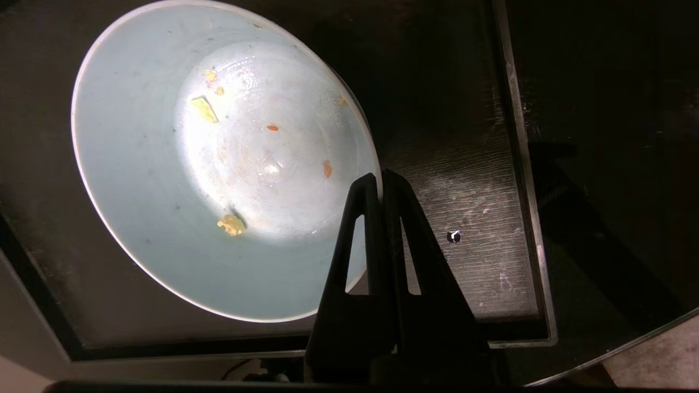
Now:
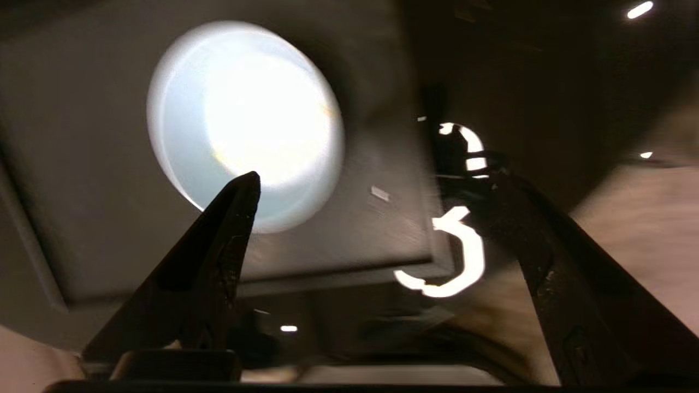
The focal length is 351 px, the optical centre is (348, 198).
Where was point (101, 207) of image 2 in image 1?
[102, 254]
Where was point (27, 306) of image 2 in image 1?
[45, 355]
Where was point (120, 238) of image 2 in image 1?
[128, 291]
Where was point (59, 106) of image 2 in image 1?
[34, 134]
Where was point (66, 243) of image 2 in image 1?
[71, 293]
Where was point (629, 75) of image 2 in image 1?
out of view
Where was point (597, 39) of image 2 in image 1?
out of view
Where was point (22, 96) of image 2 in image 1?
out of view
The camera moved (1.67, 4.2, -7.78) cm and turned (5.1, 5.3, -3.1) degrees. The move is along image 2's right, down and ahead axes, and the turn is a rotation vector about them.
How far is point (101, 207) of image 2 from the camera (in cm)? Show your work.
Same point in image 1: (102, 254)
Lens distortion: small
Corrected for the turn = (102, 254) rotated by (-5.1, -5.3, 3.1) degrees = (41, 276)
Shift in y = 276 - 207 = 69 px
Pixels from centre = 276 - 198 = 78 px
Depth = (focal length * move down - pixels from centre * move ahead) / shift = (351 * 4.2 - 78 * (-7.78)) / 69 = (1474.2 - (-606.84)) / 69 = 2081.04 / 69 = 30.2 cm
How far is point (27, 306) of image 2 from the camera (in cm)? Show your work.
Same point in image 1: (45, 355)
Lens distortion: small
Corrected for the turn = (45, 355) rotated by (-5.1, -5.3, 3.1) degrees = (-44, 391)
Shift in y = 391 - 306 = 85 px
Pixels from centre = 391 - 198 = 193 px
Depth = (focal length * move down - pixels from centre * move ahead) / shift = (351 * 4.2 - 193 * (-7.78)) / 85 = (1474.2 - (-1501.54)) / 85 = 2975.74 / 85 = 35.0 cm
